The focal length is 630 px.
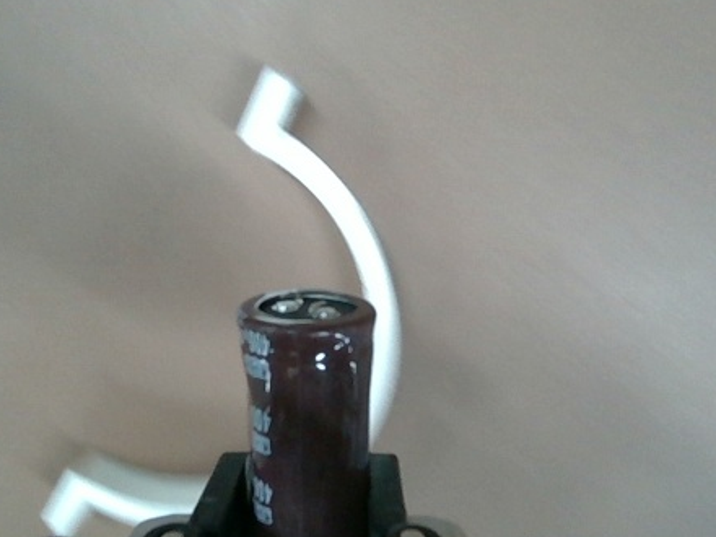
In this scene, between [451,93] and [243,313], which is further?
[451,93]

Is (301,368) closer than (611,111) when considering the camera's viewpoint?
Yes

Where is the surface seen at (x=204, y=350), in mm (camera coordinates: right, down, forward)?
(-63, 34, 257)

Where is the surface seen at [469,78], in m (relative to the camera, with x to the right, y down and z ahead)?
(0.041, -0.070, 0.233)

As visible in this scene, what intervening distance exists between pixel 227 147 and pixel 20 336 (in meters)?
0.12

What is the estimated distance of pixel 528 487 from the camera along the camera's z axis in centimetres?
26.8

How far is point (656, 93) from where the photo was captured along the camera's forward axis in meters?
0.23

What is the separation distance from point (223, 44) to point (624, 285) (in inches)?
7.04

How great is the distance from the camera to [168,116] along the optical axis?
0.24 metres

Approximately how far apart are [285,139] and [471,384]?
0.404ft

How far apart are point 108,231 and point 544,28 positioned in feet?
0.60

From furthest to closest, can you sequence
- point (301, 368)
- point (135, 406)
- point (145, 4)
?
point (135, 406) → point (145, 4) → point (301, 368)

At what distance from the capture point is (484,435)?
0.864 ft

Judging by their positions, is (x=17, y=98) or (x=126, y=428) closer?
(x=17, y=98)

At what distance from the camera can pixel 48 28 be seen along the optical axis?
0.23 m

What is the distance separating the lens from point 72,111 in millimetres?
238

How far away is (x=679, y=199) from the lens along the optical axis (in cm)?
24.2

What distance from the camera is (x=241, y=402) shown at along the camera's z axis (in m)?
0.26

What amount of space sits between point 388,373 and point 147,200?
0.12 metres

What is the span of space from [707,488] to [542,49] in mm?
195

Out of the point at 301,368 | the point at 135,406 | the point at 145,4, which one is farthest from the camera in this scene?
the point at 135,406

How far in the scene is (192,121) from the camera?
0.24 meters

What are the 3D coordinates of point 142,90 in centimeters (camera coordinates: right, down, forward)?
(-8.1, -6.7, 23.6)
